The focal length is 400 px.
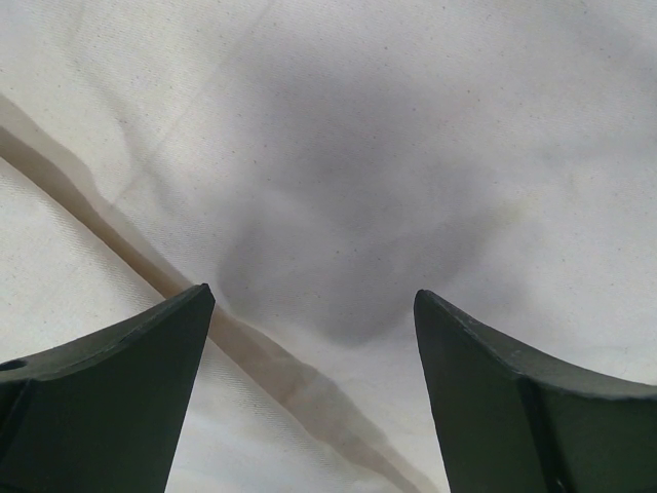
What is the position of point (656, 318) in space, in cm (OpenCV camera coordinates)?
(14.9, 3.2, 18.0)

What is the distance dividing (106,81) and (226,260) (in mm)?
78

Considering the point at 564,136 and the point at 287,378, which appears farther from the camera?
the point at 287,378

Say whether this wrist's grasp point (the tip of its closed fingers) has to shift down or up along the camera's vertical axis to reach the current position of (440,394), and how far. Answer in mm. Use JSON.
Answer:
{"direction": "down", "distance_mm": 25}

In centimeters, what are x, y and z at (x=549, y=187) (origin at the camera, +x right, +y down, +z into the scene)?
(8.6, -2.4, 15.4)

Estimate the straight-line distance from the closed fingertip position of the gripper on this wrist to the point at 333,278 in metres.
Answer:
0.025

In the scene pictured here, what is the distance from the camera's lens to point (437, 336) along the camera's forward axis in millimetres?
120

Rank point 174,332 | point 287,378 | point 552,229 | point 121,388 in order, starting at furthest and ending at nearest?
point 287,378, point 552,229, point 174,332, point 121,388

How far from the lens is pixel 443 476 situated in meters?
0.227

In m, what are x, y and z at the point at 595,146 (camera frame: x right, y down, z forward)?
(0.100, -0.038, 0.148)

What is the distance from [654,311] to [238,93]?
0.656 ft

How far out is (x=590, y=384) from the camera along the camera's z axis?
65 millimetres

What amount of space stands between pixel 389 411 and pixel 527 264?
0.328 ft

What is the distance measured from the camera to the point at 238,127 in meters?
0.146

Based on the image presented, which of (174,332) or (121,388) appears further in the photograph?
(174,332)

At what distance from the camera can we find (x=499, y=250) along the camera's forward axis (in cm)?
16.6

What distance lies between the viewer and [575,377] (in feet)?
0.236

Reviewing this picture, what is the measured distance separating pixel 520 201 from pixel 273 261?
10.2 centimetres

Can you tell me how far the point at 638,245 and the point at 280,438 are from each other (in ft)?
0.572

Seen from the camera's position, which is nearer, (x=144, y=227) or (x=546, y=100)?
(x=546, y=100)

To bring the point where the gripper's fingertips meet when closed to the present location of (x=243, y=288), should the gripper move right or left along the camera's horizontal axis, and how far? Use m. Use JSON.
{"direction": "left", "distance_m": 0.030}

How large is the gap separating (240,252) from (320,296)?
39mm

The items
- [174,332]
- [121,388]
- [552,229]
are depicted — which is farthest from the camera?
[552,229]

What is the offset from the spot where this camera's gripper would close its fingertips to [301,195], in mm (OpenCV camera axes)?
(-4, -38, 7)

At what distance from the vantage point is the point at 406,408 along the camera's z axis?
0.205 metres

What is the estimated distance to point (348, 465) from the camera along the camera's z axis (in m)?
0.209

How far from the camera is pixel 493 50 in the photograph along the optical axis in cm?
13.4
